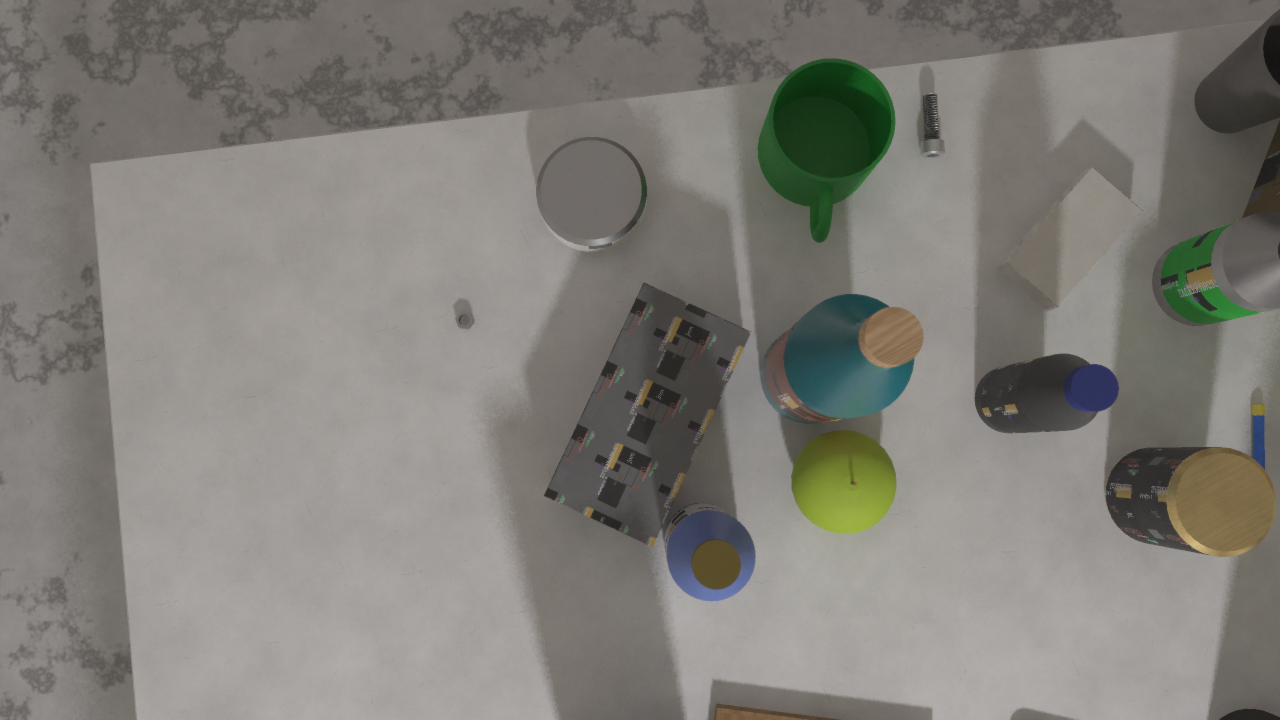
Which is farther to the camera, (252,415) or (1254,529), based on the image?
(252,415)

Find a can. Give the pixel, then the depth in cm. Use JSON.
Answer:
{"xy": [592, 194], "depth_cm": 84.4}

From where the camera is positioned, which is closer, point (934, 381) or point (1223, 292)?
point (1223, 292)

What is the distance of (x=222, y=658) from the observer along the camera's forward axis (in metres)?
0.85

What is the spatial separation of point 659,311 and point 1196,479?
15.15 inches

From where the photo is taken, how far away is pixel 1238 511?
0.75m

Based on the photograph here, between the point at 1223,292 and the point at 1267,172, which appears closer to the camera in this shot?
the point at 1223,292

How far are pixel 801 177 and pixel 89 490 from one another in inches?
50.54

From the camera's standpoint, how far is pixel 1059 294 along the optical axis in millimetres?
844

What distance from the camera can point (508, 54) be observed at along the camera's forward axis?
1.68 m

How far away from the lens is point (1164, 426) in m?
0.86

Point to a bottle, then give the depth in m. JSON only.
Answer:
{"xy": [708, 552], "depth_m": 0.678}

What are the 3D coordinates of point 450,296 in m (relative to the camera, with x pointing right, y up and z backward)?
(-0.149, 0.050, -0.874)

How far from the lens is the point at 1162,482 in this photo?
2.504ft

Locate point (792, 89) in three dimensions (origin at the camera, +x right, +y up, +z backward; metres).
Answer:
(0.116, 0.206, -0.842)

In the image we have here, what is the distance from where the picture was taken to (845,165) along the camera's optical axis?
2.873 ft

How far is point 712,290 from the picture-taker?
87.3cm

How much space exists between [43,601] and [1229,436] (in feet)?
5.11

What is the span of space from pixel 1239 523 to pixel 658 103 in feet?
1.70
